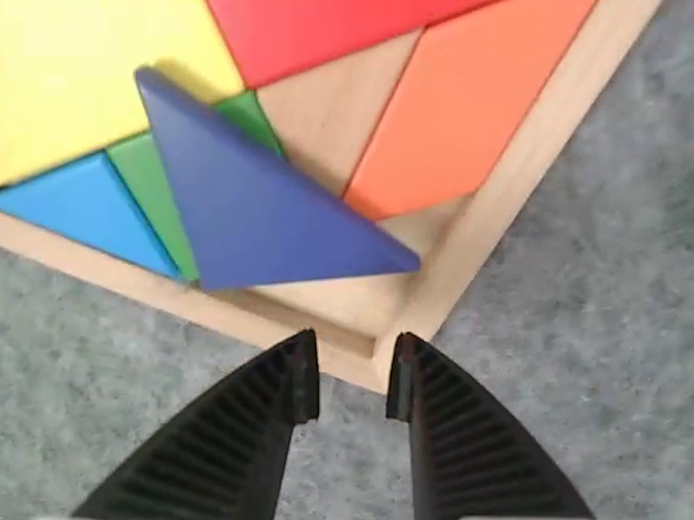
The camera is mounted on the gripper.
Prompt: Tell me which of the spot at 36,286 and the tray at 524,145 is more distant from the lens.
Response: The spot at 36,286 is further.

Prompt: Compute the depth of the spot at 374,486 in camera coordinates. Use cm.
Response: 19.4 cm or so.

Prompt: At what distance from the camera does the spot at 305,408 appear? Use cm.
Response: 11.7 cm.

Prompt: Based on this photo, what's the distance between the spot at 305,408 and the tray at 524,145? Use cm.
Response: It comes to 7.1 cm.

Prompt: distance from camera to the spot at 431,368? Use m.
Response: It's roughly 0.114 m from the lens.

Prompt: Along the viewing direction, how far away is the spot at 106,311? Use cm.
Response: That's 16.3 cm.

